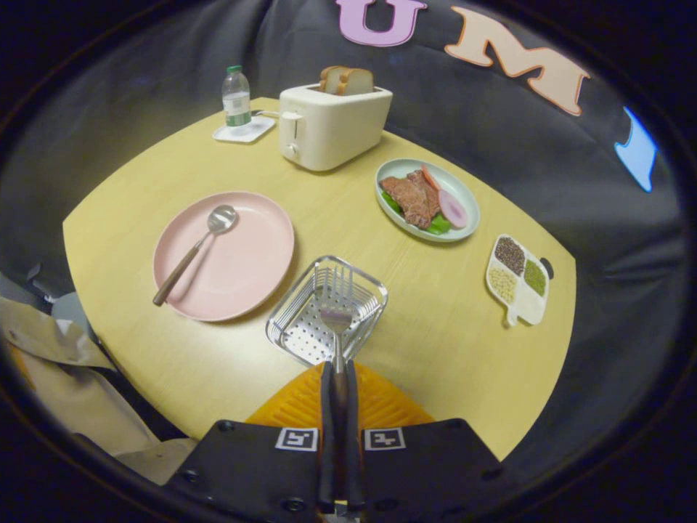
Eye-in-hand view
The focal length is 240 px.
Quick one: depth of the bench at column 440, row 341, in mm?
289 millimetres or so.
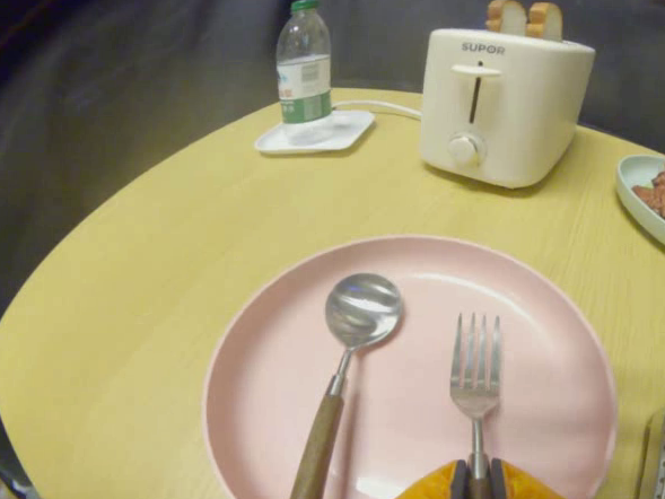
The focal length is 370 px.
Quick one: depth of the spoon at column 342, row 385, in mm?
179 millimetres or so.
